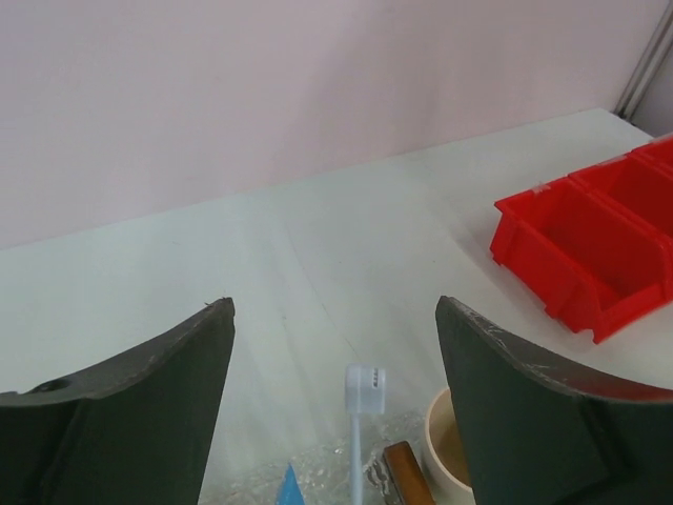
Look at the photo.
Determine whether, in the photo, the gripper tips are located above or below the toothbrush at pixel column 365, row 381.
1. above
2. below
1
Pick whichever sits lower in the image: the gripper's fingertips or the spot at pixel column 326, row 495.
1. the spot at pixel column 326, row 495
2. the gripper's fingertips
1
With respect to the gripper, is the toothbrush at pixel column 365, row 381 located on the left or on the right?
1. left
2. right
2
